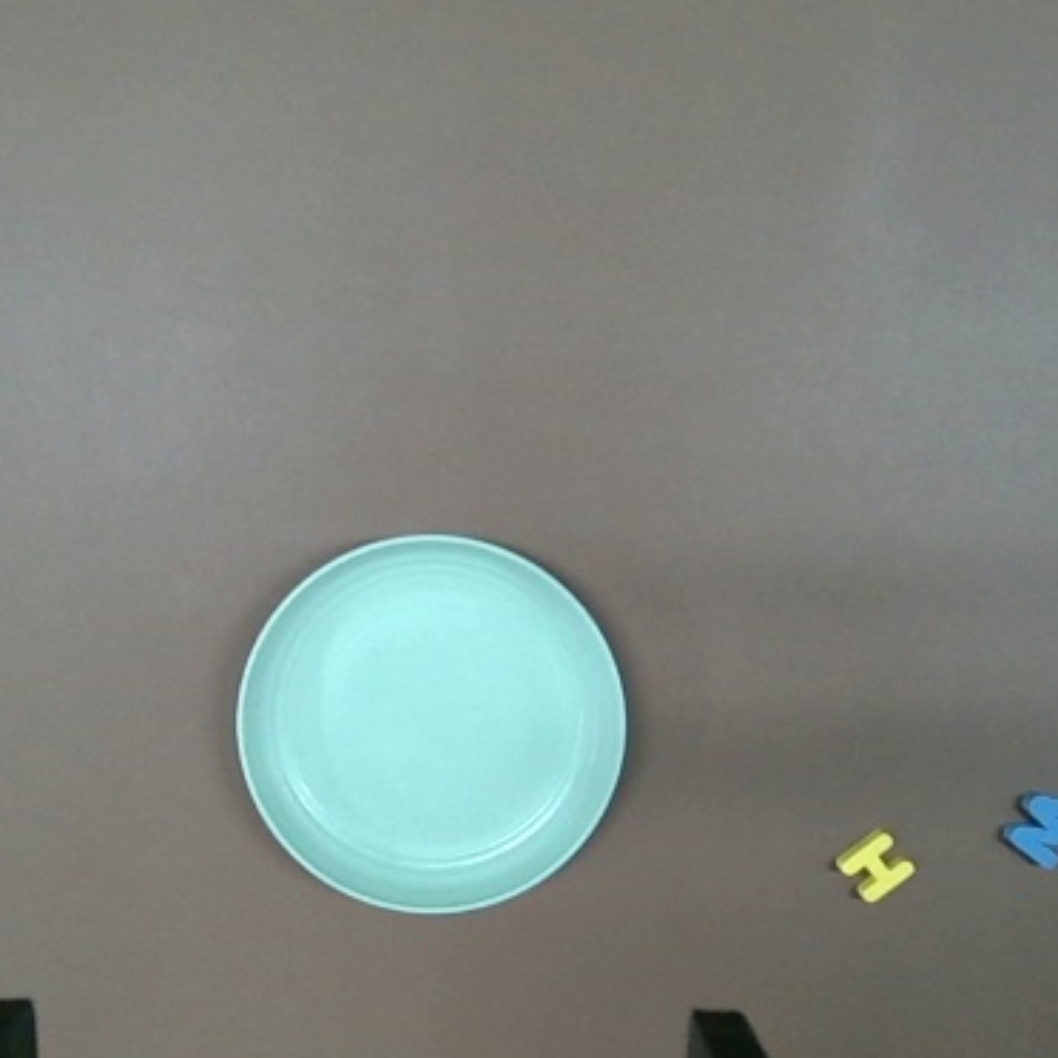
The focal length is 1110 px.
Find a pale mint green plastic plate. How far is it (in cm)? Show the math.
Pixel: (430, 703)
Edges: (237, 723), (624, 723)
Apparent size = 624 − 237 = 387 px
Physical size ≈ 20.1 cm
Distance from the camera = focal length × physical size / apparent size = 1110 × 20.1 / 387 = 57.7 cm
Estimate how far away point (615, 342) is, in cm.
55.7
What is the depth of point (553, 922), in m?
0.610
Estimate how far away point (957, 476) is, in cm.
56.8
